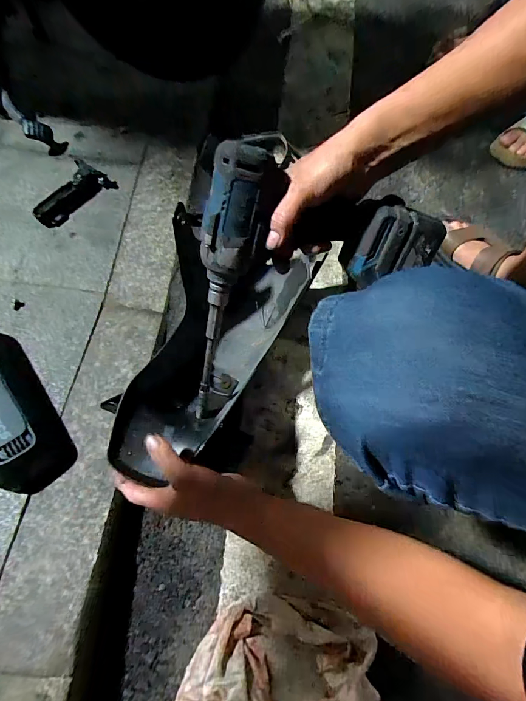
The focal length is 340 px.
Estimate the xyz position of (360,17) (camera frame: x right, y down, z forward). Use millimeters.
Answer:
(239, -814, 835)

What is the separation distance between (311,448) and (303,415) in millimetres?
53

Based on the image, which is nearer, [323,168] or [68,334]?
[323,168]

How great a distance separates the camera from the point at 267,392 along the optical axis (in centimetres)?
55.9

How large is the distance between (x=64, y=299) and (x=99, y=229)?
0.495ft

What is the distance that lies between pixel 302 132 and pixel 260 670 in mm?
942

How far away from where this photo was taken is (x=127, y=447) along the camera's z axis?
40.7 cm

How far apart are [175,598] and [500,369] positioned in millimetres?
519

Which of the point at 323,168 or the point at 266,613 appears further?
the point at 266,613

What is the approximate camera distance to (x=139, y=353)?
579 millimetres

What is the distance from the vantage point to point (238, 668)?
0.442m

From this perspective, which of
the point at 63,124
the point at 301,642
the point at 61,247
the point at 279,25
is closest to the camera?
the point at 301,642

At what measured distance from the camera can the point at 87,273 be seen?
2.050 feet

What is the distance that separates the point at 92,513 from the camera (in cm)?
46.7

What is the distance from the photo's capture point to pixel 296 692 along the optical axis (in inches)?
17.28

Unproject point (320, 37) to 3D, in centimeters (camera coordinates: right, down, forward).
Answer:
(13.3, -72.3, 79.0)

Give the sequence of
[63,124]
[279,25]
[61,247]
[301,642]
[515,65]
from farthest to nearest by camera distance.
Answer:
[279,25] → [63,124] → [61,247] → [301,642] → [515,65]

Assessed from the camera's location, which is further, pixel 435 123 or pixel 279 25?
pixel 279 25

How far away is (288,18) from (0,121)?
68.5 cm

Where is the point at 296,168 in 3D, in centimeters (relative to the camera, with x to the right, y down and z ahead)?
(3.3, -17.6, 32.9)

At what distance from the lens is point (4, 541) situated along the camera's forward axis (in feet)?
1.462

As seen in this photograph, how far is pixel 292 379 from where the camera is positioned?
0.568 meters

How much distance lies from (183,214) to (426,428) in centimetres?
40.5
